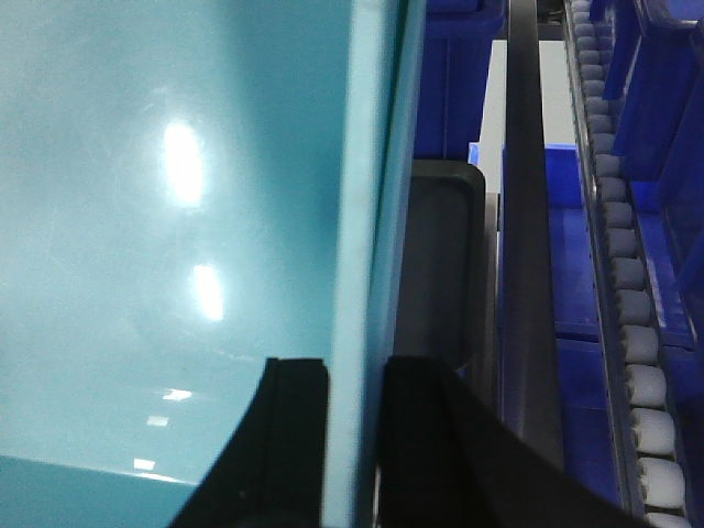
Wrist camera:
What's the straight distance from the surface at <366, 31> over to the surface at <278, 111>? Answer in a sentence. The actual distance between the surface at <366, 31> and the surface at <278, 111> is close to 108 millimetres.
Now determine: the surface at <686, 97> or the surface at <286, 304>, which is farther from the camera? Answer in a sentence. In this photo, of the surface at <686, 97> and the surface at <286, 304>, the more distant one is the surface at <686, 97>.
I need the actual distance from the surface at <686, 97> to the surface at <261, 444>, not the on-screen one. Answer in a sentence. The actual distance between the surface at <686, 97> and the surface at <261, 444> is close to 500 millimetres.
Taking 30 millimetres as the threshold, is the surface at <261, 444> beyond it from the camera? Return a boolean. True
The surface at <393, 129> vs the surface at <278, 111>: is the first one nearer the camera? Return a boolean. True
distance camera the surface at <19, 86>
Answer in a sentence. The range from the camera to the surface at <19, 86> is 201 millimetres.
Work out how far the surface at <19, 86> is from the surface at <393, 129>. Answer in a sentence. The vector from the surface at <19, 86> to the surface at <393, 129> has a length of 159 millimetres.
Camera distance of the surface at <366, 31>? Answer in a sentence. The camera sees the surface at <366, 31> at a depth of 95 millimetres.
